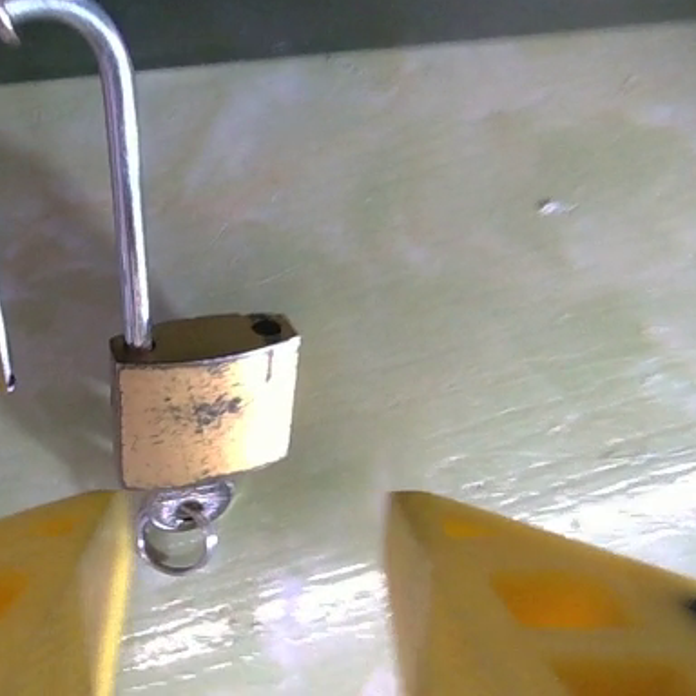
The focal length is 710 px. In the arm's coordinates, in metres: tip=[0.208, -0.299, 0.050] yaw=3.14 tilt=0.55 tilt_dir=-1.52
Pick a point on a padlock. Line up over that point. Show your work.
Padlock: at (205, 403)
Spot straight below the gripper: (259, 445)
Error right in the image ≈ -0.009 m
Error up in the image ≈ 0.008 m
Image right, in the arm's axes = (cos(yaw), sin(yaw)) = (cos(3.14), sin(3.14)) = (-1.000, 0.002)
Image up, in the arm's axes = (-sin(yaw), cos(yaw)) = (-0.002, -1.000)
Move = error right × image right + error up × image up = -0.009 × (-1.000, 0.002) + 0.008 × (-0.002, -1.000) = (0.009, -0.008) m
Goal = tip + move = (0.208, -0.299) + (0.009, -0.008) = (0.217, -0.307) m
Length of the move = √(0.009² + (-0.008)²) = 0.012 m
Lined up to begin with (within 0.02 m)? 0.012 < 0.02, so yes
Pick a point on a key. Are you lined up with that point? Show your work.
Key: at (182, 506)
Spot straight below the gripper: (259, 445)
Error right in the image ≈ -0.015 m
Error up in the image ≈ -0.015 m
Image right, in the arm's axes = (cos(yaw), sin(yaw)) = (cos(3.14), sin(3.14)) = (-1.000, 0.002)
Image up, in the arm's axes = (-sin(yaw), cos(yaw)) = (-0.002, -1.000)
Move = error right × image right + error up × image up = -0.015 × (-1.000, 0.002) + (-0.015) × (-0.002, -1.000) = (0.015, 0.015) m
Goal = tip + move = (0.208, -0.299) + (0.015, 0.015) = (0.223, -0.284) m
Length of the move = √(0.015² + 0.015²) = 0.021 m
Lined up (within 0.02 m)? 0.021 ≥ 0.02, so no
